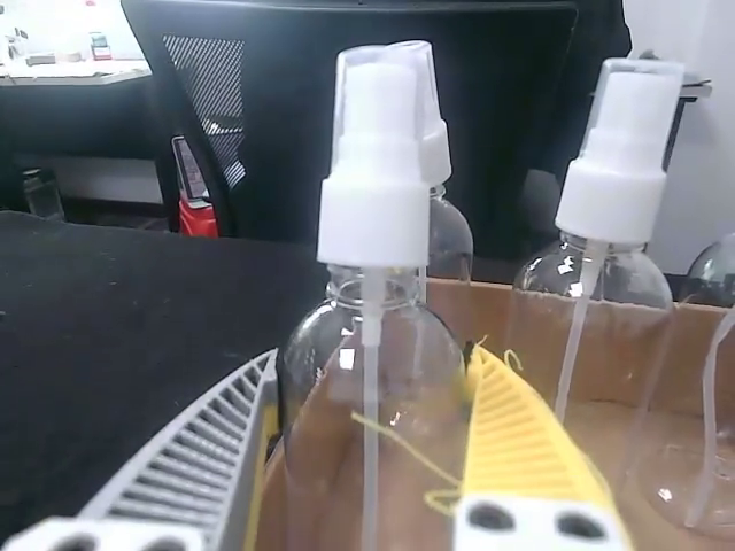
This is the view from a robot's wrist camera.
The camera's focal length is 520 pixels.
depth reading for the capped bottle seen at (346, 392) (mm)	110
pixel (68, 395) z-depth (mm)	239
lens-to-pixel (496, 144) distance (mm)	494
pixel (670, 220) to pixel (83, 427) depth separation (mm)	1169
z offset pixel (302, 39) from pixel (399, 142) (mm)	381
